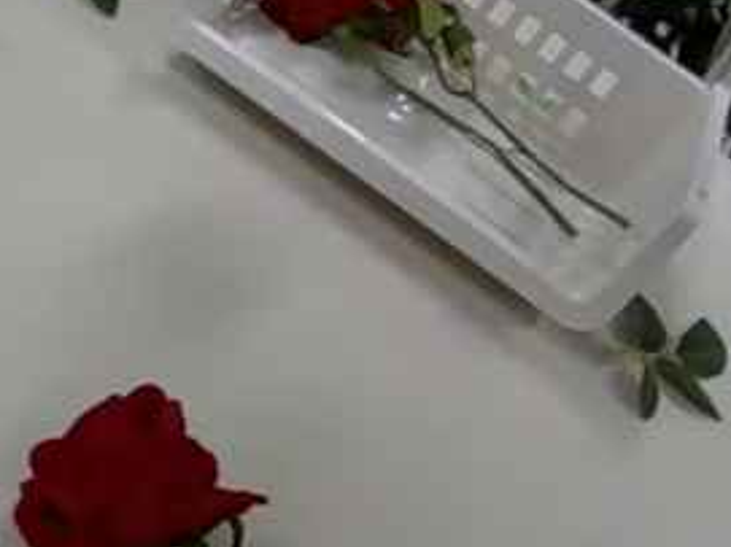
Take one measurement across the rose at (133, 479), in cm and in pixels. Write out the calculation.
Real size ≈ 7.9 cm
Edges: (24, 540), (199, 443)
Size in pixels = √((199 − 24)² + (540 − 443)²) = 200 px
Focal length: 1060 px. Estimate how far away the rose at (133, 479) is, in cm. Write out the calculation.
Distance = focal length × real size / size in pixels = 1060 × 7.9 / 200 = 41.9 cm
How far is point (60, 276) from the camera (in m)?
0.543
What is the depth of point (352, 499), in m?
0.529
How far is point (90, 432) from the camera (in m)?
0.419
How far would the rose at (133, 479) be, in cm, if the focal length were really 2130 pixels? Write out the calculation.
Distance = focal length × real size / size in pixels = 2130 × 7.9 / 200 = 84.1 cm
